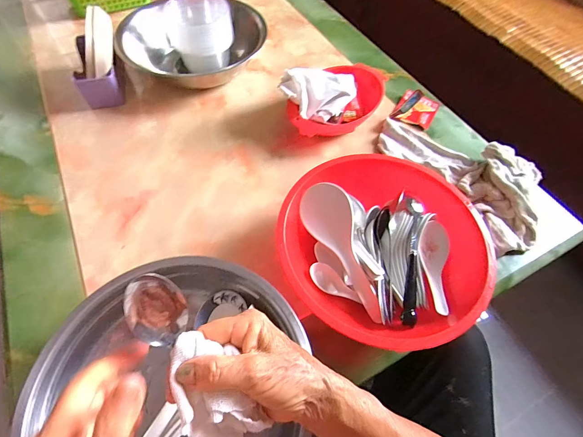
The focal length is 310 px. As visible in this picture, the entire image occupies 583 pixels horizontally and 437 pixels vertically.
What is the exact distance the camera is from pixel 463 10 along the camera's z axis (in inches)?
35.98

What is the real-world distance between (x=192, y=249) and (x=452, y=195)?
35.7 cm

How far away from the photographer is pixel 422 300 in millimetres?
373

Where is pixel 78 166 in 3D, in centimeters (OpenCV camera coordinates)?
(-34.7, -8.5, 50.8)

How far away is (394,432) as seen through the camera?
24.9 cm

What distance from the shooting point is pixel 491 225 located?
17.82 inches

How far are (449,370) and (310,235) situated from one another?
0.823 ft

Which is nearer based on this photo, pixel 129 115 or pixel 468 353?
pixel 468 353

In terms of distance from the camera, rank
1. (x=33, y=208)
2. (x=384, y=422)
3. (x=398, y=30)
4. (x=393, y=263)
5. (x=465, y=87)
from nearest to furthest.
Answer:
(x=384, y=422)
(x=393, y=263)
(x=33, y=208)
(x=465, y=87)
(x=398, y=30)

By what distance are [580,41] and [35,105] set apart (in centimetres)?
126.6

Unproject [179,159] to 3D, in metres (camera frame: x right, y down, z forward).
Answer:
(-0.188, -0.100, 0.524)

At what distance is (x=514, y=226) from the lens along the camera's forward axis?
1.532ft

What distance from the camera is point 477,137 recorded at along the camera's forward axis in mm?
563

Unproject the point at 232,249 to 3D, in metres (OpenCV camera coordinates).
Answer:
(-0.082, 0.044, 0.439)

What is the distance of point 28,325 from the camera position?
37.5 cm

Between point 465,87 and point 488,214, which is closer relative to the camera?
point 488,214

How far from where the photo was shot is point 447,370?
0.408 meters

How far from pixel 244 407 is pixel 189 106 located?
0.525 metres

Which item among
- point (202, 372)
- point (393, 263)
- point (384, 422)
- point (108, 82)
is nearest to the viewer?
point (202, 372)

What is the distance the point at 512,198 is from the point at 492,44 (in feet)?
2.125

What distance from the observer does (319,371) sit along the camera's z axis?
0.239 meters

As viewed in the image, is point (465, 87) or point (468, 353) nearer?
point (468, 353)

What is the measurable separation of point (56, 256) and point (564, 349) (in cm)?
131.7
